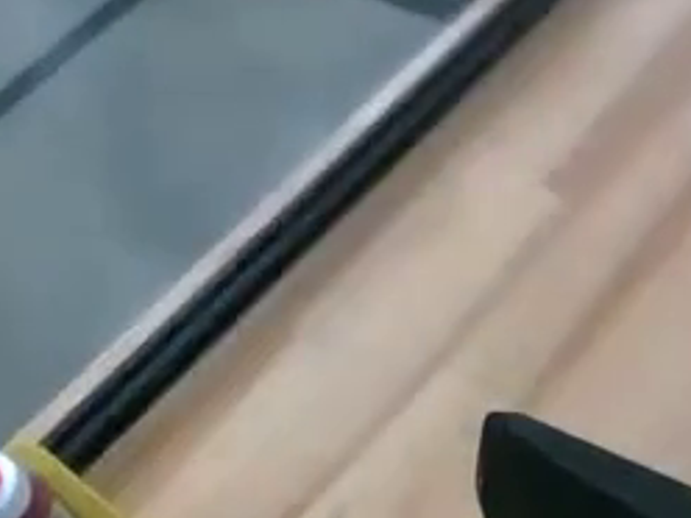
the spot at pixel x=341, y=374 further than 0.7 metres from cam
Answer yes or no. no
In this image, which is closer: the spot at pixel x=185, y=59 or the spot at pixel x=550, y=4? the spot at pixel x=550, y=4
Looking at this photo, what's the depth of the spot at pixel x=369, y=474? 0.42 metres
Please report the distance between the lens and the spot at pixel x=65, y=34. 2.01 metres
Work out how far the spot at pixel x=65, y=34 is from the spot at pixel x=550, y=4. 1.66 metres
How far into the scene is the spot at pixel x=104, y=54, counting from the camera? 1.95 metres
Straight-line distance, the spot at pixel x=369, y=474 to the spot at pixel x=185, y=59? 1.61 metres
